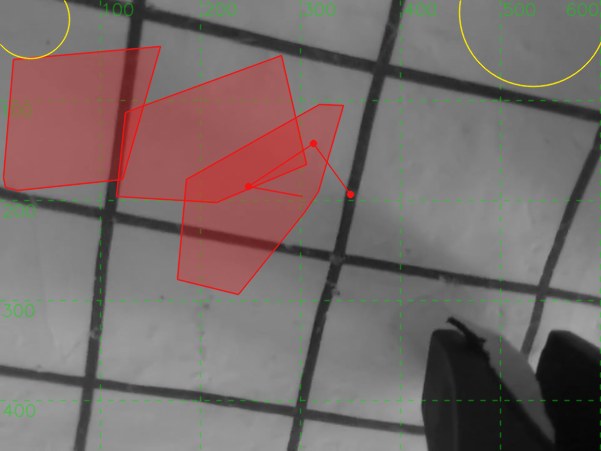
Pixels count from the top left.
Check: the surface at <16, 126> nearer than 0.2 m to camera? Yes.
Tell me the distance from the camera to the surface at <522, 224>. Around 0.127 m.
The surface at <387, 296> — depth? Around 0.127 m.
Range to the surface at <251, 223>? Around 0.119 m.
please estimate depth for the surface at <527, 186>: Around 0.125 m.
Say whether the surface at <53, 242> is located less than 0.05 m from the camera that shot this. No.
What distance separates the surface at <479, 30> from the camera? Around 0.115 m.
